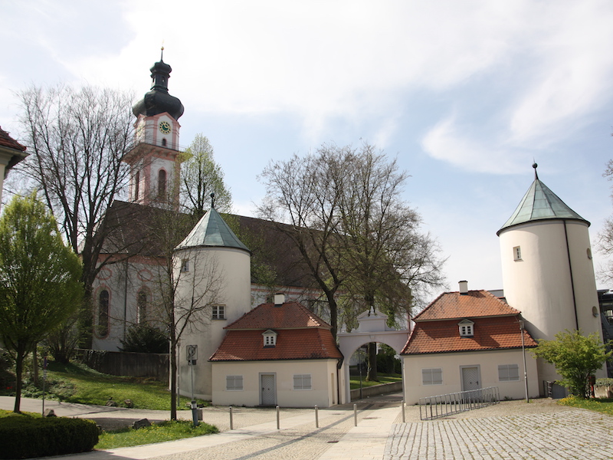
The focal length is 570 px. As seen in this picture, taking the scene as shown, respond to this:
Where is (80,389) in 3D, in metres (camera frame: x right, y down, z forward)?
(-11.13, 7.88, 28.46)

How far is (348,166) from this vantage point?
37.8 metres

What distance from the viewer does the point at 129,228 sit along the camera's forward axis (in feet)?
124

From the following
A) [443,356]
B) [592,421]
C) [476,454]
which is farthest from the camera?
[443,356]

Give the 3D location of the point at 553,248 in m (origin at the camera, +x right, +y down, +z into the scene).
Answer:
(12.81, 0.97, 29.52)

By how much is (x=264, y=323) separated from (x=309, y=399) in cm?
498

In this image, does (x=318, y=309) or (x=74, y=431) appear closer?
(x=74, y=431)

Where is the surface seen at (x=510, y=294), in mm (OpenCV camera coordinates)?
(11151, 3536, 31137)

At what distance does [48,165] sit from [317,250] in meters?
16.5

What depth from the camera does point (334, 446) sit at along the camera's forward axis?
15544 mm

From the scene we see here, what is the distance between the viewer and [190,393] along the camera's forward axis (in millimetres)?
31763

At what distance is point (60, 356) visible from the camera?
34900 millimetres

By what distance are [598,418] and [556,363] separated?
20.2ft

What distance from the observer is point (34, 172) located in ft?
107

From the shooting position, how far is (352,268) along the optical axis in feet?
121

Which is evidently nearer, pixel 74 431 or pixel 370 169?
pixel 74 431

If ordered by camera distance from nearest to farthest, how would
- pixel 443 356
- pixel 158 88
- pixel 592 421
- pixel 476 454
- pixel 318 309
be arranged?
1. pixel 476 454
2. pixel 592 421
3. pixel 443 356
4. pixel 318 309
5. pixel 158 88

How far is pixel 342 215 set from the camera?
1507 inches

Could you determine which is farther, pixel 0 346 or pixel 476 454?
pixel 0 346

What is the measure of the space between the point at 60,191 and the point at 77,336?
8.97 metres

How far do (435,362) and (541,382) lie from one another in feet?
17.1

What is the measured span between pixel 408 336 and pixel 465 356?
5.18 m

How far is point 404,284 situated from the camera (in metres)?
39.7
